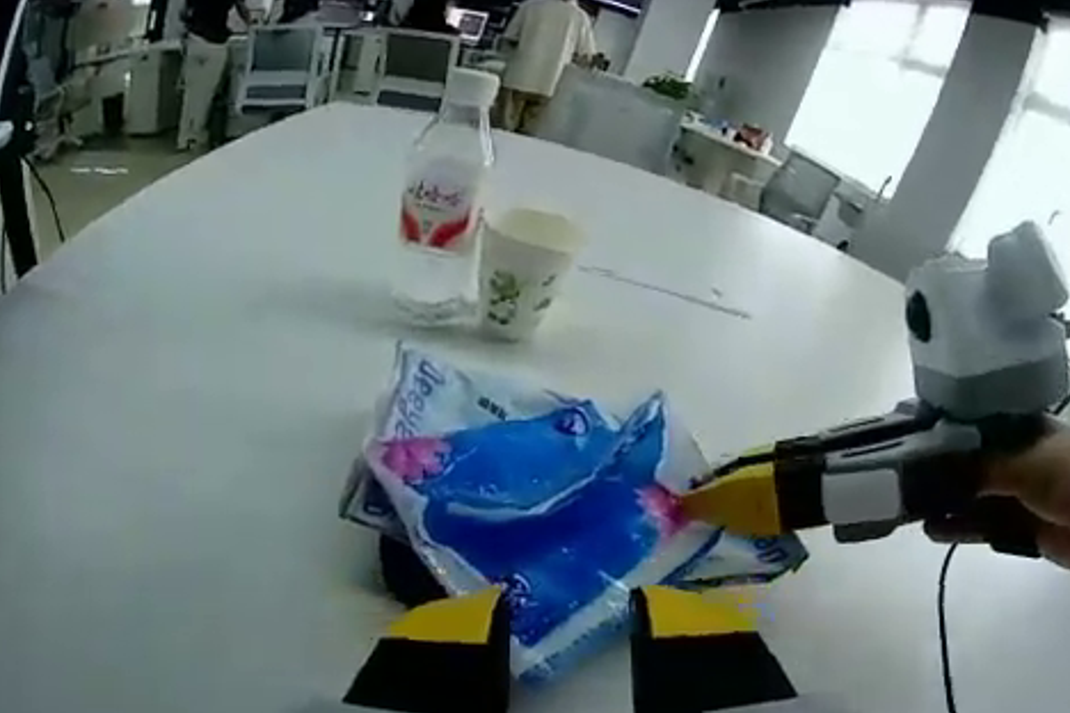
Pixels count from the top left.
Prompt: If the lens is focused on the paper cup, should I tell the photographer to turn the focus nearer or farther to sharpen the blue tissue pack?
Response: nearer

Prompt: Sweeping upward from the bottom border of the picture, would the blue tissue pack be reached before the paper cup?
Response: yes

